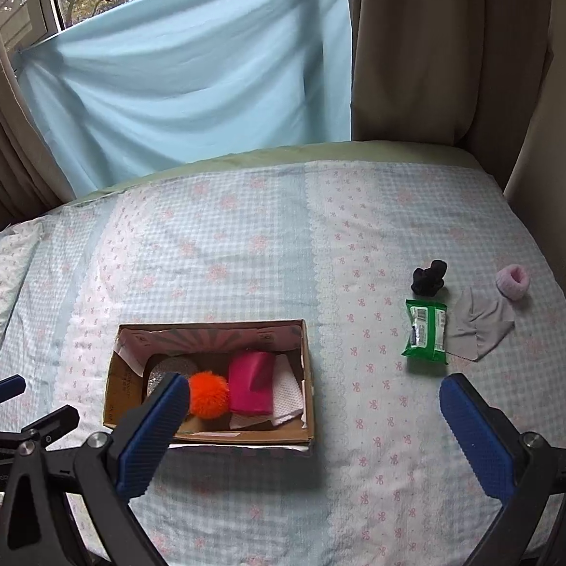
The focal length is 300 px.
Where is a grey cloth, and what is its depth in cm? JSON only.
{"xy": [481, 327], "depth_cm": 44.6}
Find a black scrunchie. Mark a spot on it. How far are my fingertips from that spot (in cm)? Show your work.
Where the fingertips would meet: at (315, 374), depth ≈ 12.9 cm
Black scrunchie: at (429, 276), depth ≈ 46.0 cm
Ahead = object depth - fingertip depth = 46.0 - 12.9 = 33.1 cm
Right of the fingertips ≈ 18.9 cm
Down from the fingertips ≈ -6.2 cm
Distance = √(ahead² + right² + down²) = √(33.1² + 18.9² + (-6.2)²) = 38.6 cm
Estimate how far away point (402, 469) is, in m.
0.351
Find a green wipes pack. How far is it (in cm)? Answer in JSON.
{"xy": [426, 337], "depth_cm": 41.9}
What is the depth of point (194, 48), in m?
0.614
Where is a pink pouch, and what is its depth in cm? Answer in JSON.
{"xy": [252, 382], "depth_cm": 39.2}
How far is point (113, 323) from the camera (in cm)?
51.2
